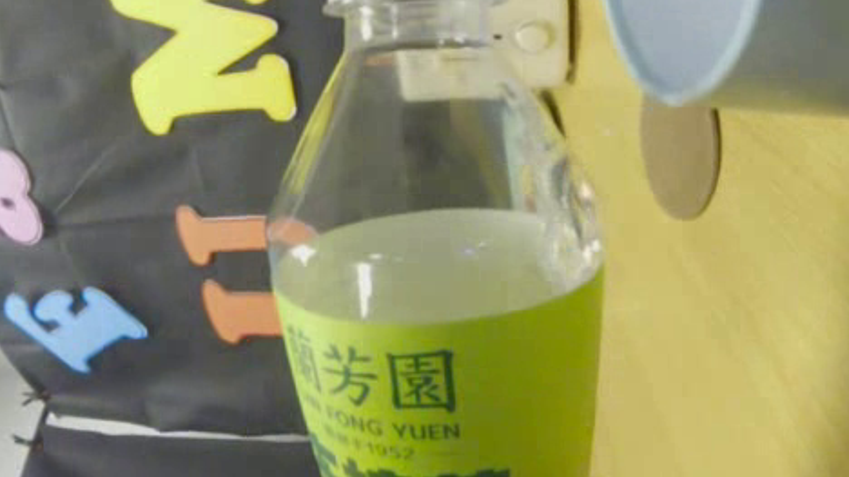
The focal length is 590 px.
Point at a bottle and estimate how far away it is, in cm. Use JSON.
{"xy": [429, 225], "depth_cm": 8.4}
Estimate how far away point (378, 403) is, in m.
0.09
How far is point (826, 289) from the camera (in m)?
0.18
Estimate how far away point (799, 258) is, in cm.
20.6
